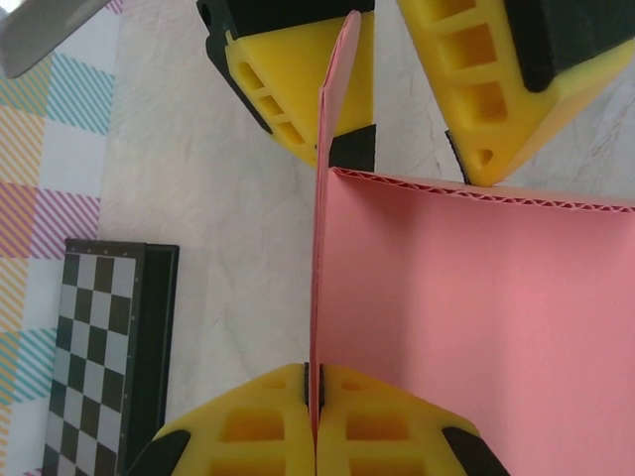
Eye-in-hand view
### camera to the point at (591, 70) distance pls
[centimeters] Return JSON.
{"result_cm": 7.1}

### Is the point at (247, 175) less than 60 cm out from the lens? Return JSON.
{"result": true}

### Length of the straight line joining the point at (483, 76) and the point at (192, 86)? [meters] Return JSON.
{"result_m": 0.430}

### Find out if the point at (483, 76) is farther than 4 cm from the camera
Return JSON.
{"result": true}

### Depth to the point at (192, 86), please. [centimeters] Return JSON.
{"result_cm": 44.4}

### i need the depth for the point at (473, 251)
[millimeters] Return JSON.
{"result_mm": 135}

